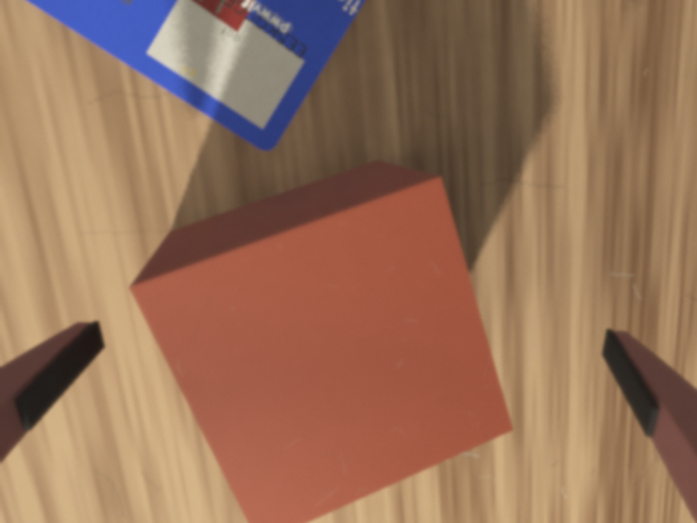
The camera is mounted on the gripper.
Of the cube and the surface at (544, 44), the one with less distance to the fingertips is the cube.
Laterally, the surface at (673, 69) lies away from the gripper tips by 95mm right.
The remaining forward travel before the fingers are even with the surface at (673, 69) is 89mm.
